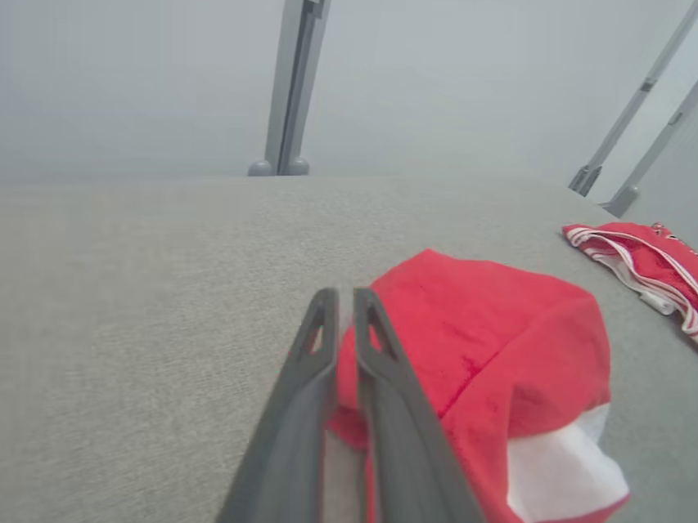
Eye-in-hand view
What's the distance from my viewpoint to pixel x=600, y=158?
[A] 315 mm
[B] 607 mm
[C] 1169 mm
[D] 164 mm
C

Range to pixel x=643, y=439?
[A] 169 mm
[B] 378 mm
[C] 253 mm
C

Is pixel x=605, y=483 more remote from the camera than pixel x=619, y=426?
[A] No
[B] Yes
A

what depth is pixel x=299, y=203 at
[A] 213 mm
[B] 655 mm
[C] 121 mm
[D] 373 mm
D

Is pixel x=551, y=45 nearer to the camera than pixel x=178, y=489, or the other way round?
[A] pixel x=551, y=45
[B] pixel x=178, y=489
B

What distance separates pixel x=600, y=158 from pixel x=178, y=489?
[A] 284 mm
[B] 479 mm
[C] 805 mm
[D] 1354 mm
D

